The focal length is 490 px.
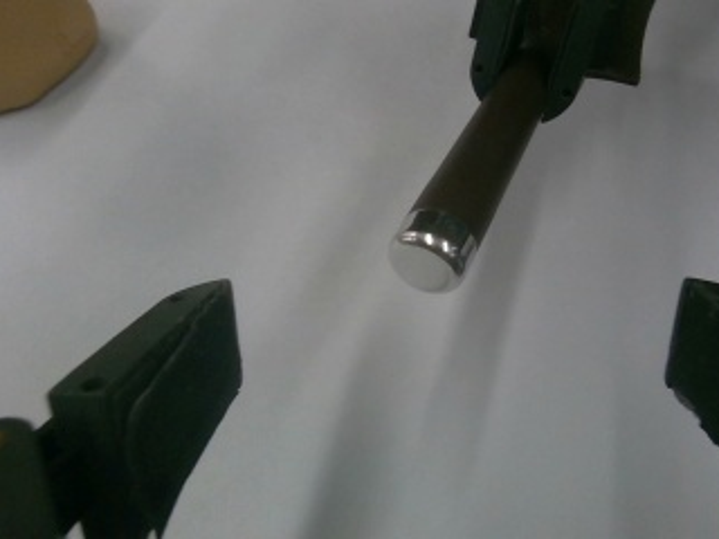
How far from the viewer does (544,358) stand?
0.572 feet

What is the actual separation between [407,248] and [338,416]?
0.269 feet

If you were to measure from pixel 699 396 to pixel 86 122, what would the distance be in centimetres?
25.3

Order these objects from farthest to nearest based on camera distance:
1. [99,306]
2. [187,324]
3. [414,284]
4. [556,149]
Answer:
[556,149], [99,306], [414,284], [187,324]

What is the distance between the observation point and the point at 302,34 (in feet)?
0.849

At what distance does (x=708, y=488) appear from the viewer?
0.152 metres

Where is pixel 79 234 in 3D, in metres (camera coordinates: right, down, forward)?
(-0.110, -0.014, 0.202)

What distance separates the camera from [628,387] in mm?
169

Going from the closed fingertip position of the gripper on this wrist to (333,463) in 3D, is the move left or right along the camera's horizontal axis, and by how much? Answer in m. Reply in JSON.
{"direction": "left", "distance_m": 0.028}

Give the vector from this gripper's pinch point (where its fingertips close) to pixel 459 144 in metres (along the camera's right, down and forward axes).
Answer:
(0.007, -0.041, 0.017)

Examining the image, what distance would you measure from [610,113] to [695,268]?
0.089 metres

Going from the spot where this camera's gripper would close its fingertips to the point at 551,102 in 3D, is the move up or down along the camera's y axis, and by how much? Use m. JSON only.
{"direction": "up", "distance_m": 0.061}

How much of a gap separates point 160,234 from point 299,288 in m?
0.061

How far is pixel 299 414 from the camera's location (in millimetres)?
167

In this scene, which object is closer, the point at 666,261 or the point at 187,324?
the point at 187,324

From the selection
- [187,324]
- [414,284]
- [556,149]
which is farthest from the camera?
[556,149]

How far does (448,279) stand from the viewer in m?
0.109

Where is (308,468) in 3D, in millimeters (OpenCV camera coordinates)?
(-16, 64, 159)

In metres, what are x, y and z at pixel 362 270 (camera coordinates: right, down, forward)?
(0.002, 0.000, 0.193)

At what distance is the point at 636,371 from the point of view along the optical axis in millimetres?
171

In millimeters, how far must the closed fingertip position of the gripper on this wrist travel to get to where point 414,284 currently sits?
8

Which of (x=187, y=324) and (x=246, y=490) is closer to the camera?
(x=187, y=324)

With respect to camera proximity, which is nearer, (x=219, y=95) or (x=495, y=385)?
(x=495, y=385)

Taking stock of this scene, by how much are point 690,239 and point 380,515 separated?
169mm

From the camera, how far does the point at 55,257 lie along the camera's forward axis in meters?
0.198

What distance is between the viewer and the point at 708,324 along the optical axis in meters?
0.078

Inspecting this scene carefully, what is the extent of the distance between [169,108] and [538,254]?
18.0cm
